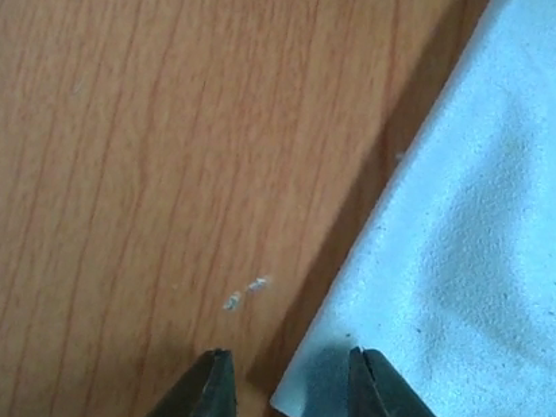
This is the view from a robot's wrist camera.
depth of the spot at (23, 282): 97 mm.
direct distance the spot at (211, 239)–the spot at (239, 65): 35 mm.
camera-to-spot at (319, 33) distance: 108 mm.
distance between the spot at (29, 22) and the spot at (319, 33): 57 mm.
